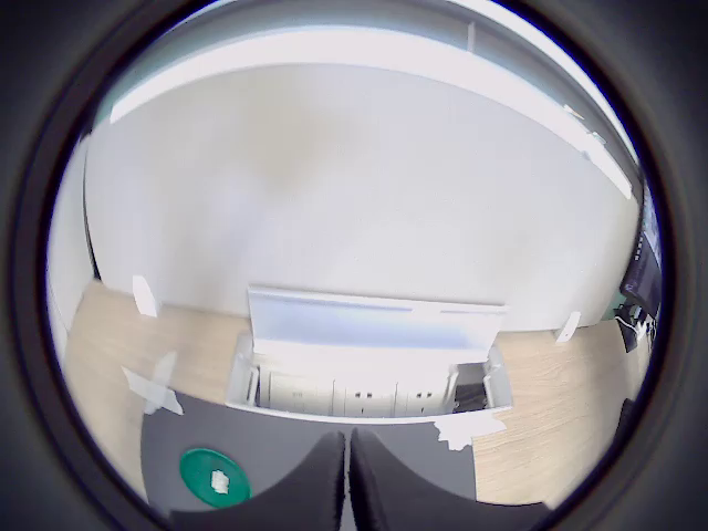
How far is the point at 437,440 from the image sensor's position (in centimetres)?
28.0

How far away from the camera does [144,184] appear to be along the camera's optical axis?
24.1 cm

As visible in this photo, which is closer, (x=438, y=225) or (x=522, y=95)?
(x=522, y=95)

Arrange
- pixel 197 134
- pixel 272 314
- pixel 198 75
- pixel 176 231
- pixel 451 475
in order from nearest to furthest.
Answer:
pixel 198 75 < pixel 197 134 < pixel 451 475 < pixel 176 231 < pixel 272 314

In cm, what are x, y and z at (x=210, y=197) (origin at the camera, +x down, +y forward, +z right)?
(-7.5, 26.3, -14.2)

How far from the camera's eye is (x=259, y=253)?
309mm

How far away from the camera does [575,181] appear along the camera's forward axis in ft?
0.779

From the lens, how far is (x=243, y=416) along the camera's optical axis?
277mm

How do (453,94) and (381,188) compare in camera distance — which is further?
(381,188)

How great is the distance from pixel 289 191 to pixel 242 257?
0.307ft

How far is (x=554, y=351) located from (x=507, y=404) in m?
0.160

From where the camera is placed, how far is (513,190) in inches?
10.12

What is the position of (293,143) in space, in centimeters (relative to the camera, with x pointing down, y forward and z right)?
(-10.8, 23.3, -5.2)

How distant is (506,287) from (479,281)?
4.3 cm

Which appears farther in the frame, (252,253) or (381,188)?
(252,253)

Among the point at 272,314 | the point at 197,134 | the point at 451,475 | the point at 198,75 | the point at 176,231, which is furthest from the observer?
the point at 272,314

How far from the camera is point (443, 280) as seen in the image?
1.089 ft

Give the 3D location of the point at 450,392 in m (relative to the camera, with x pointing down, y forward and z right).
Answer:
(0.150, 0.356, 0.119)

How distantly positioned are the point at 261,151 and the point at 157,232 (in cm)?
17.0

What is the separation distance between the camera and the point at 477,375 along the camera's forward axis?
37.5cm

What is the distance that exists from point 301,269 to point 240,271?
0.229 ft

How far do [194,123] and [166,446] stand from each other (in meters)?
0.340

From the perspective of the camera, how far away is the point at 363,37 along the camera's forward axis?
0.537 ft
